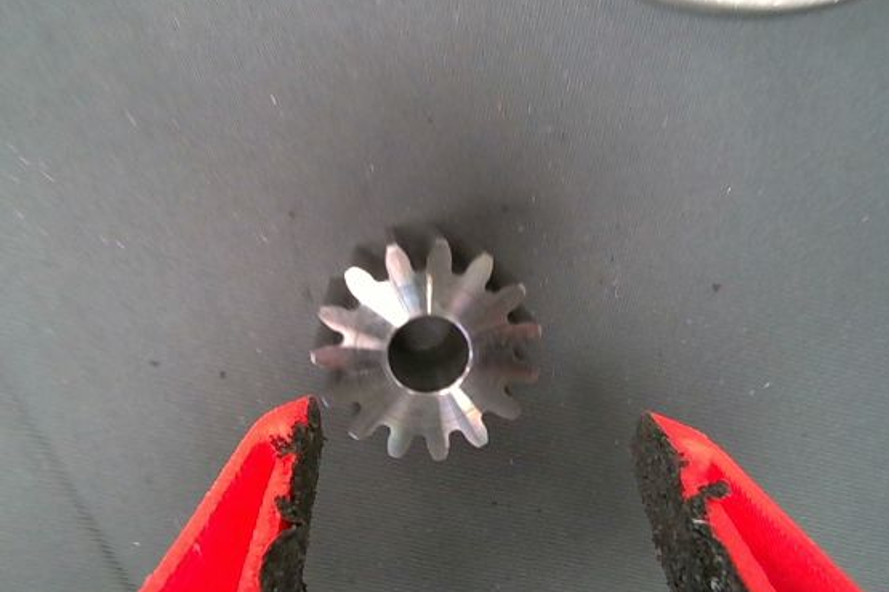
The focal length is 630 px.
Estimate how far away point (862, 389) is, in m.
0.147
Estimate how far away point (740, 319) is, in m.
0.140
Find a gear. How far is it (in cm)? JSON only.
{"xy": [426, 360], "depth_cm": 12.4}
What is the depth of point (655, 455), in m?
0.087
